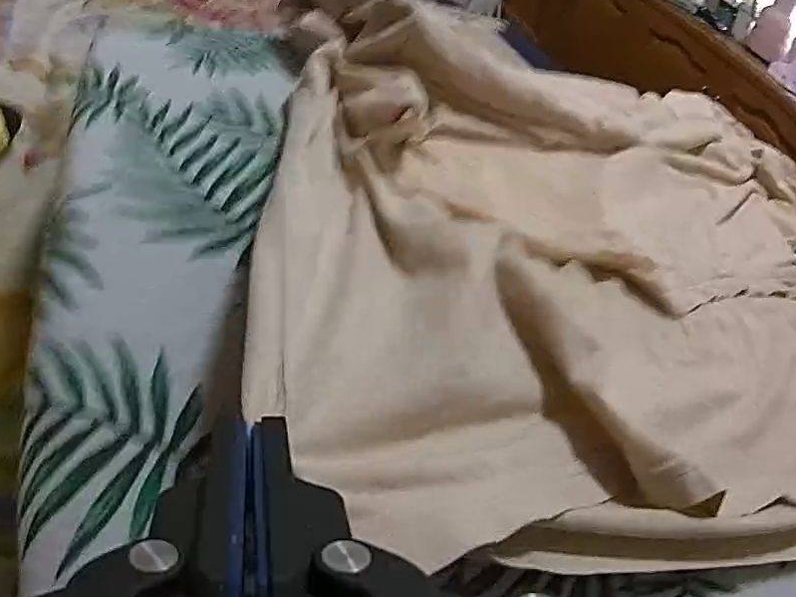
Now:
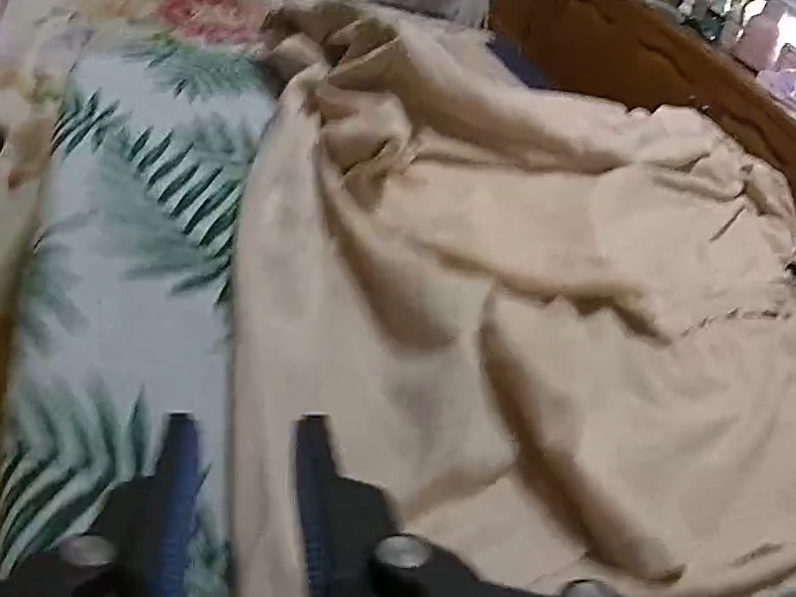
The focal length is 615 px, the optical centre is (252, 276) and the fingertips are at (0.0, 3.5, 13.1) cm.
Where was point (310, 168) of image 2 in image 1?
[329, 139]
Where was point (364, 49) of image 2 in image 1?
[380, 25]
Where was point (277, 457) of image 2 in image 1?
[301, 407]
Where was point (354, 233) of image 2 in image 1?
[373, 198]
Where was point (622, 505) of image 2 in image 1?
[654, 440]
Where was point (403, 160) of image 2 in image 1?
[421, 130]
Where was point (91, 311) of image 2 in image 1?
[112, 273]
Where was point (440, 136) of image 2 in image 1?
[456, 112]
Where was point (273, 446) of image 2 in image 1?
[298, 396]
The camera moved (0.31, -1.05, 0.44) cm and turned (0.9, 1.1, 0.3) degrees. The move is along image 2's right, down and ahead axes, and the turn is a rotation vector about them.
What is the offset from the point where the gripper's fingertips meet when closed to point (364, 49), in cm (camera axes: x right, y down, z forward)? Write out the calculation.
In image 1: (380, 25)
Lens distortion: too large to triangulate
Depth by eye ~ 33.0 cm
Right of the camera ~ 6.3 cm
Down from the camera ~ -12.9 cm
From the fingertips = (right, down, depth) - fingertips = (6.3, -12.9, 33.0) - (0.0, 3.5, 13.1) = (6.3, -16.4, 19.9) cm
Between the fingers? no
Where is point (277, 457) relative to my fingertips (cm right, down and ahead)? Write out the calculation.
In image 1: (301, 407)
Lens distortion: too large to triangulate
Depth by eye ~ 18.1 cm
Right of the camera ~ 0.7 cm
Down from the camera ~ 5.5 cm
From the fingertips = (right, down, depth) - fingertips = (0.7, 5.5, 18.1) - (0.0, 3.5, 13.1) = (0.7, 2.0, 5.0) cm
Between the fingers? no
